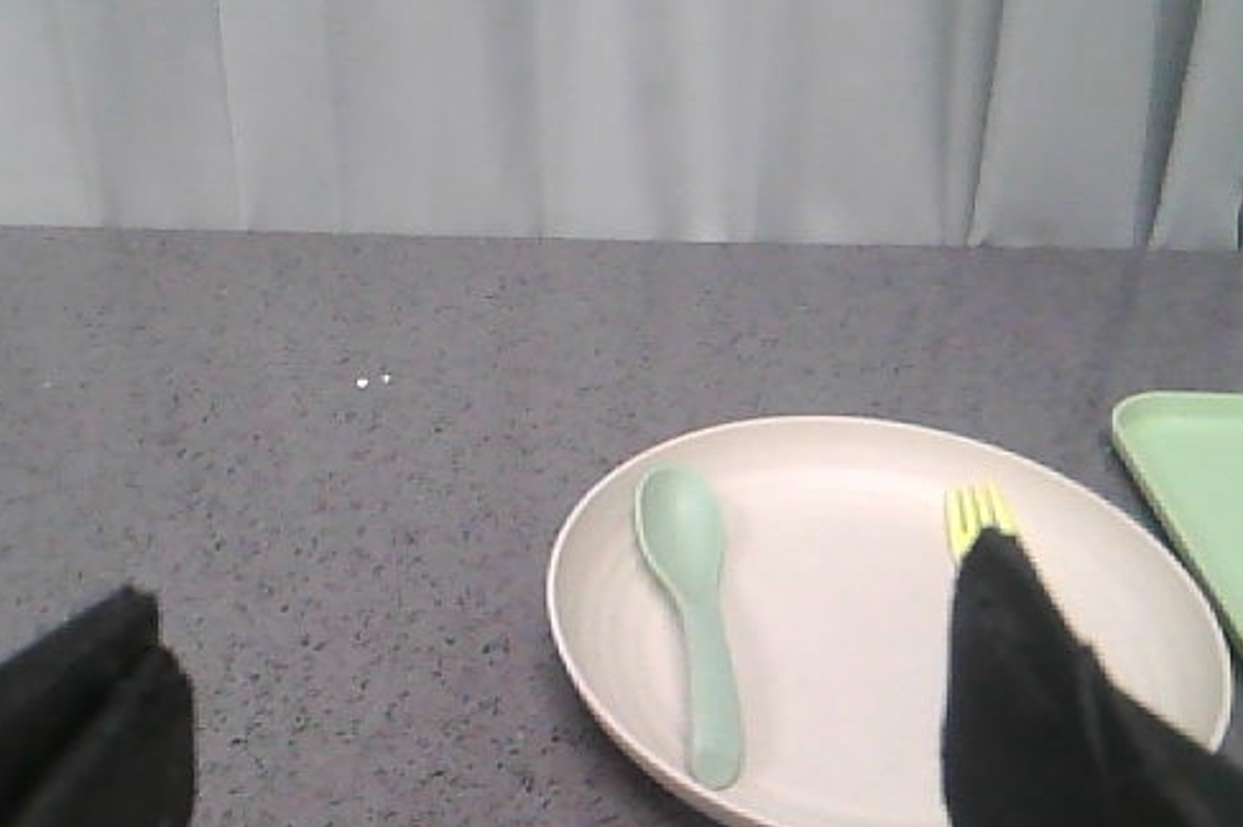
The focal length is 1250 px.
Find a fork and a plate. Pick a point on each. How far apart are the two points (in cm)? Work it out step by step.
Fork: pixel (978, 506), depth ≈ 49.7 cm
Plate: pixel (835, 590), depth ≈ 47.3 cm
Offset across the image ≈ 6.8 cm
Depth offset = 49.7 − 47.3 = 2.4 cm
Straight-line distance = √(offset across the image² + depth offset²) = √(6.8² + 2.4²) = 7.2 cm
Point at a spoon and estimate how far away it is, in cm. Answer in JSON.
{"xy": [677, 509], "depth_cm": 48.8}
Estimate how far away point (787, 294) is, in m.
0.700
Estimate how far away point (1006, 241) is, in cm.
76.0
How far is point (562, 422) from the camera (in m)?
0.579
